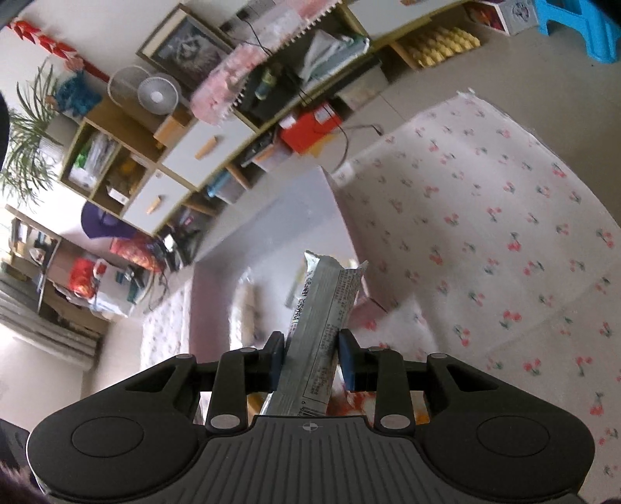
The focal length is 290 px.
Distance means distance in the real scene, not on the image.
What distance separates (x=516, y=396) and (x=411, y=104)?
3.317ft

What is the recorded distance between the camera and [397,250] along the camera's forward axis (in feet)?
0.911

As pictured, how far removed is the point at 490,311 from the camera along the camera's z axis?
0.198 m

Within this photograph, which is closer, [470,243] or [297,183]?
[470,243]

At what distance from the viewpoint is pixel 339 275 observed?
0.459ft

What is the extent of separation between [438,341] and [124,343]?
79.73 inches

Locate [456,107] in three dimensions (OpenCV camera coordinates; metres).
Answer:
(0.183, -0.202, 0.291)

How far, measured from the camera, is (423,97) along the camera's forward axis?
2.649 ft

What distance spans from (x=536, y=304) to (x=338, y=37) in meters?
1.048

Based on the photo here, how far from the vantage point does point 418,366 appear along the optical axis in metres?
0.087

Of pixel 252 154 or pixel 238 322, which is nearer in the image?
pixel 238 322

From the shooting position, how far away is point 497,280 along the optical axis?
7.98 inches

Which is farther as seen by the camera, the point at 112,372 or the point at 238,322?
the point at 112,372

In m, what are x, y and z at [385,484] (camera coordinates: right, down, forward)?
(0.013, 0.038, 0.039)

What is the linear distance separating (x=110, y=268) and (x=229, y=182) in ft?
3.578

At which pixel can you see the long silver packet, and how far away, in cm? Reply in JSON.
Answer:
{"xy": [318, 330], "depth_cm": 12.6}

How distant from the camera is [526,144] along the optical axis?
212 millimetres

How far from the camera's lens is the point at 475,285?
0.703 feet
